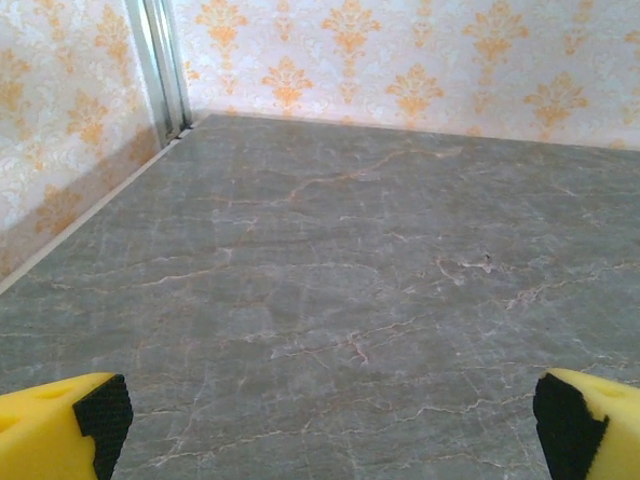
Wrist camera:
Q1. Which lies at a shorter distance from the camera: the spot at pixel (348, 39) or the spot at pixel (530, 246)?
A1. spot at pixel (530, 246)

Q2. how far away is the spot at pixel (354, 360) from the camera in this shot
I need it in cm.
A2. 22.4

Q3. From where the camera stands, is the spot at pixel (236, 31) or the spot at pixel (509, 446) closer?
A3. spot at pixel (509, 446)

Q4. In this picture, how far from the camera is the spot at pixel (108, 42)? I need it in cm.
A4. 41.3

Q5. Compute the depth of the spot at pixel (468, 345) in camera coordinates. I need it in cm.
A5. 23.1

